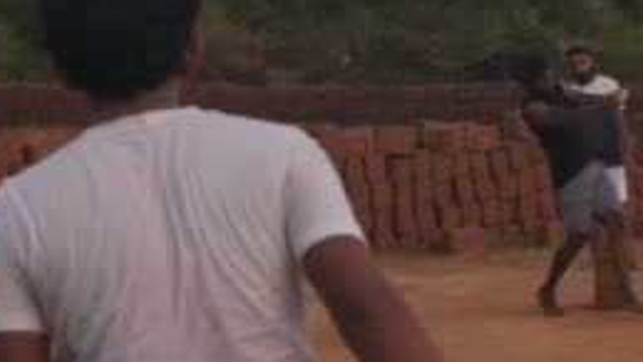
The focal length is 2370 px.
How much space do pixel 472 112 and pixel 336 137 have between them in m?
9.20

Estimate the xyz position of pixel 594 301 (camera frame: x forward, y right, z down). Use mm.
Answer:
(14079, 1621, 714)

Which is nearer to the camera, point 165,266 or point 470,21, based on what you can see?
point 165,266

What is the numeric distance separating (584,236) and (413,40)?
27376 millimetres

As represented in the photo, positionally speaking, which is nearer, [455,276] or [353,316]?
[353,316]

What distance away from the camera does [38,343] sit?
301 centimetres

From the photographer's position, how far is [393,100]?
93.1 ft

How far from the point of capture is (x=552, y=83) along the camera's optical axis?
13.2 m

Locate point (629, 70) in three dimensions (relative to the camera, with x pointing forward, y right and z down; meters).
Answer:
(37.17, 4.84, -1.74)

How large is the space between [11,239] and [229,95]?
84.1 ft

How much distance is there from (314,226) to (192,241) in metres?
0.15

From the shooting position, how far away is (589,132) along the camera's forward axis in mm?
13223

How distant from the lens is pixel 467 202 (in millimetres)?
19360

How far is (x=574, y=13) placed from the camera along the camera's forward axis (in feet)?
153

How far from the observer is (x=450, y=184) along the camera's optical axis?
19309 millimetres

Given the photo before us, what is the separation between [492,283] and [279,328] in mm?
13849

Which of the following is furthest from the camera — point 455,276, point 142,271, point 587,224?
point 455,276

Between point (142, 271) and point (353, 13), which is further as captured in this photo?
point (353, 13)

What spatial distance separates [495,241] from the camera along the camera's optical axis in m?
19.4

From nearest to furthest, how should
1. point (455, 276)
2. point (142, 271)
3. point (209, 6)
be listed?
point (142, 271)
point (455, 276)
point (209, 6)

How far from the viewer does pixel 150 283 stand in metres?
2.98

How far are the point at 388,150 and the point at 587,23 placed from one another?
28.0m

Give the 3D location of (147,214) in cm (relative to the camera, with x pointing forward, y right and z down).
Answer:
(298, -22, 4)
